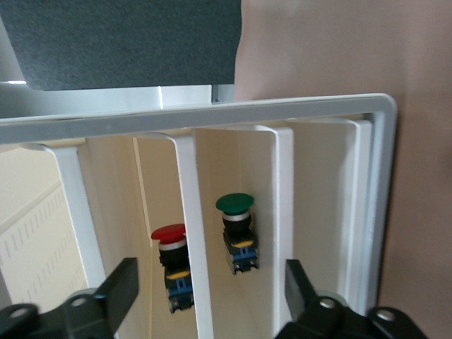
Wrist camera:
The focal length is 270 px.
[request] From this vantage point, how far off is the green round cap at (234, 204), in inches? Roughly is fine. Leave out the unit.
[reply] 11
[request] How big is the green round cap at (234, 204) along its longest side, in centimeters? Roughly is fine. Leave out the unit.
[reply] 4
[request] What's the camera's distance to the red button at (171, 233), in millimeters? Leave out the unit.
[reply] 259
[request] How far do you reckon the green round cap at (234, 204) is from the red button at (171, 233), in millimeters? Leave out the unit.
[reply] 67
